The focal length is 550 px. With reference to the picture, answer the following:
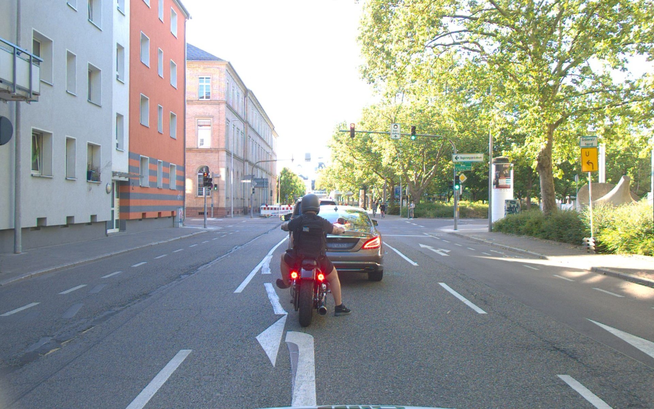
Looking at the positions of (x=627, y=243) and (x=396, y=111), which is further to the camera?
(x=396, y=111)

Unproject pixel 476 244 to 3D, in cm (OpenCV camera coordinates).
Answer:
(575, 163, 2189)

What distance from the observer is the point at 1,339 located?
6.40m

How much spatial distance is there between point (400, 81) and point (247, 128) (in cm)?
3860

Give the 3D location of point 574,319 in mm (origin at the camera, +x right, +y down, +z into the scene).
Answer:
(3309, 1546, 7531)

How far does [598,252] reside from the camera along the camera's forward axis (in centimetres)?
1691

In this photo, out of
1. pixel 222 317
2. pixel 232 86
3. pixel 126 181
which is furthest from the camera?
pixel 232 86

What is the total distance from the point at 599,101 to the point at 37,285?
24.1m

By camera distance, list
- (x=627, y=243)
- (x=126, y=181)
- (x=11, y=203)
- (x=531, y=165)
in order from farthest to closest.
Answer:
(x=531, y=165) > (x=126, y=181) > (x=627, y=243) > (x=11, y=203)

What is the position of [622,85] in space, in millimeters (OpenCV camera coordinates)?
(12152, -4624, 23000)

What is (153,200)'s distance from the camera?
27294 millimetres

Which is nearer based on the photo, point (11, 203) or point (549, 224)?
point (11, 203)

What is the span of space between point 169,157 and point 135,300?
22.0 meters

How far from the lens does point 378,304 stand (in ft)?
27.6

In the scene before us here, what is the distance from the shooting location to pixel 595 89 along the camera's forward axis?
25290 millimetres

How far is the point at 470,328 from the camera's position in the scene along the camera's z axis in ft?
22.7

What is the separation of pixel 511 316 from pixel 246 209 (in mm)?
56371

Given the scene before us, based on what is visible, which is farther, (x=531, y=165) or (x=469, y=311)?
(x=531, y=165)

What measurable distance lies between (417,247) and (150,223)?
14.3 meters

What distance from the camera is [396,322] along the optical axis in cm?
722

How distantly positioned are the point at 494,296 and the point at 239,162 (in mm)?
51331

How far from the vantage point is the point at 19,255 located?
1486cm

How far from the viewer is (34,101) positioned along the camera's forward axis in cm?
1391
